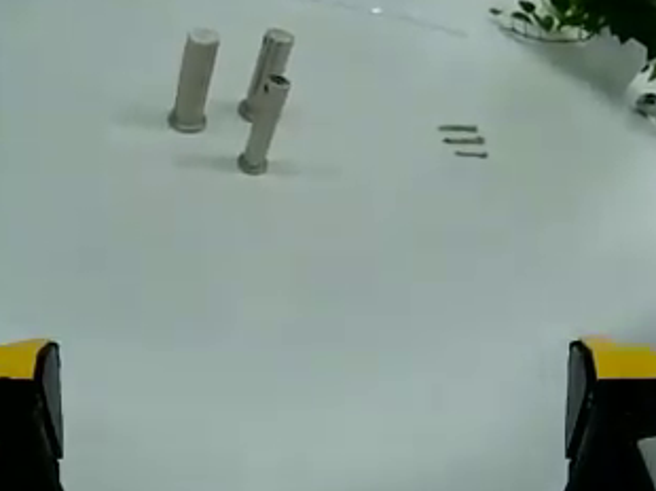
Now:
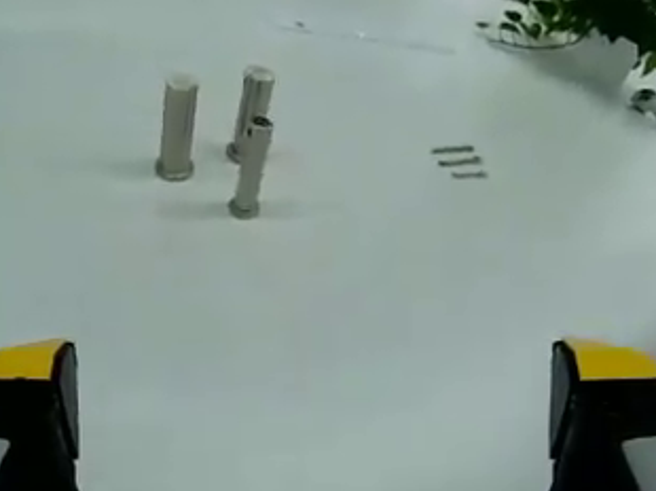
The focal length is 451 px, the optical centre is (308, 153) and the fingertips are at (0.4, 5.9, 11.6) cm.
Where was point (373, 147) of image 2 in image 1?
[382, 118]
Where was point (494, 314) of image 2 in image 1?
[492, 294]
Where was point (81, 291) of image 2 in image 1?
[87, 236]
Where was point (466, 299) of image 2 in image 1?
[466, 276]
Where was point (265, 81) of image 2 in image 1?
[284, 42]
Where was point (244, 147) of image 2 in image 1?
[258, 104]
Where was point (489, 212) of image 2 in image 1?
[492, 194]
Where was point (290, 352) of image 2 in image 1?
[292, 309]
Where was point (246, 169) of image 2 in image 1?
[259, 126]
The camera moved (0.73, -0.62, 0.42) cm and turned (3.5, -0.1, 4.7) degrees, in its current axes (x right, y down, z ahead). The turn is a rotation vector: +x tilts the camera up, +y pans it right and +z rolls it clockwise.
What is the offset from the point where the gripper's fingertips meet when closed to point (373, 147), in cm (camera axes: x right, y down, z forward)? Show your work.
Match in image 1: (382, 118)
Lens distortion: small
Without the rotation = (382, 118) rotated by (-3.5, 0.1, -4.7) degrees = (381, 140)
Parallax in x = 381 − 373 = 8 px, too small to triangulate
Depth by eye ≈ 37.1 cm
Right of the camera = (x − centre x) × depth ÷ focal length = (373 − 308) × 37.1 ÷ 451 = 5.3 cm
Down from the camera = (y − centre y) × depth ÷ focal length = (147 − 153) × 37.1 ÷ 451 = -0.5 cm
Offset = (right, down, depth) − fingertips = (5.3, -0.5, 37.1) − (0.4, 5.9, 11.6) = (4.9, -6.4, 25.5) cm
Between the fingers? no
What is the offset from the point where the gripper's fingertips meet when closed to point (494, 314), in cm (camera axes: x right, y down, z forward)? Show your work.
Match in image 1: (492, 294)
Lens distortion: too large to triangulate
Depth by eye ≈ 25.0 cm
Right of the camera ≈ 11.5 cm
Down from the camera ≈ 10.0 cm
Offset = (right, down, depth) − fingertips = (11.5, 10.0, 25.0) − (0.4, 5.9, 11.6) = (11.1, 4.1, 13.4) cm
Between the fingers? no
